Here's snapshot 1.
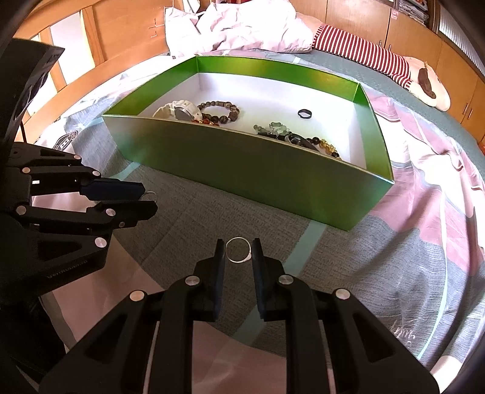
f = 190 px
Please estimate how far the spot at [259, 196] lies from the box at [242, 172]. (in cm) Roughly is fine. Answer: 3 centimetres.
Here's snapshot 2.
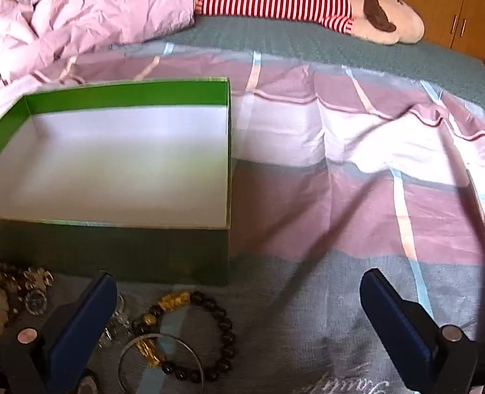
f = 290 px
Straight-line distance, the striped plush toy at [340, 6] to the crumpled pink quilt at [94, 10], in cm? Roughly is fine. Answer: 74 centimetres.
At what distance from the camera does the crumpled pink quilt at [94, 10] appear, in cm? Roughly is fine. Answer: 52 centimetres.
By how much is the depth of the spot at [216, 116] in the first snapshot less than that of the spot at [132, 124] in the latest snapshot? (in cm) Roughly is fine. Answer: 9 centimetres.
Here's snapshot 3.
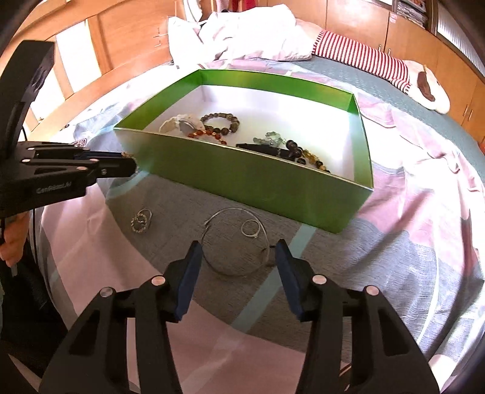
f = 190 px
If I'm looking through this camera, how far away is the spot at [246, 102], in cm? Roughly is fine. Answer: 30 centimetres.
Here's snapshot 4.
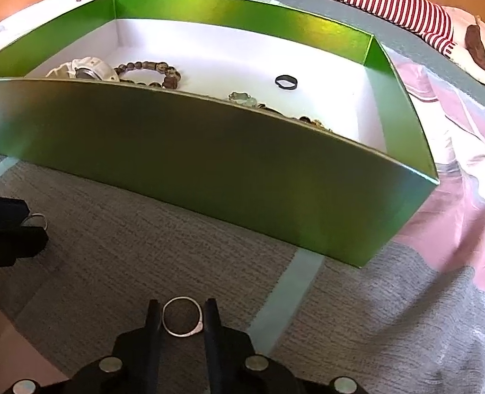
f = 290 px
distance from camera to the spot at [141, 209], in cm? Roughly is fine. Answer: 15 centimetres.
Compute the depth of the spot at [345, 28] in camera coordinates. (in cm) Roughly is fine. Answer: 23 centimetres.
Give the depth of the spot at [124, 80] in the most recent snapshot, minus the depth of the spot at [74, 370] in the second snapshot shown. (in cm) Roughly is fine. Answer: 16 centimetres.
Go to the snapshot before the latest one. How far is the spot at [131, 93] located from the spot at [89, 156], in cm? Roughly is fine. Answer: 41 centimetres.
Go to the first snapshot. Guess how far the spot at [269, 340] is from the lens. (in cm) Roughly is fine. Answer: 10 centimetres.
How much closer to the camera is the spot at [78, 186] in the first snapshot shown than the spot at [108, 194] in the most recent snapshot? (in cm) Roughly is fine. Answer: 5 centimetres.
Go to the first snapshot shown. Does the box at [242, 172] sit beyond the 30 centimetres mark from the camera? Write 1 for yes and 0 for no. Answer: 0
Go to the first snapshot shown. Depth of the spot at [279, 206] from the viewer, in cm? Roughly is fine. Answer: 16 centimetres.
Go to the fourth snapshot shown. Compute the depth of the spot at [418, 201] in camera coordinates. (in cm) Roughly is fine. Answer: 10 centimetres.
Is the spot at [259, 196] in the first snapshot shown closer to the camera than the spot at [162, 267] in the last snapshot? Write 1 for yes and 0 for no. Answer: 0
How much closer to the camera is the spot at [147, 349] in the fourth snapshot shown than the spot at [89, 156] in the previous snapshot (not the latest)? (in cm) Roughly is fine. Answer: 5 centimetres.
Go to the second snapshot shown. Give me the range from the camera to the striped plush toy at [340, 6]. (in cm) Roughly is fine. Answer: 77 centimetres.
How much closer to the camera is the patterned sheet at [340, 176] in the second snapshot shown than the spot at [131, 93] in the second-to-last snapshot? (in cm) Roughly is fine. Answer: 12 centimetres.
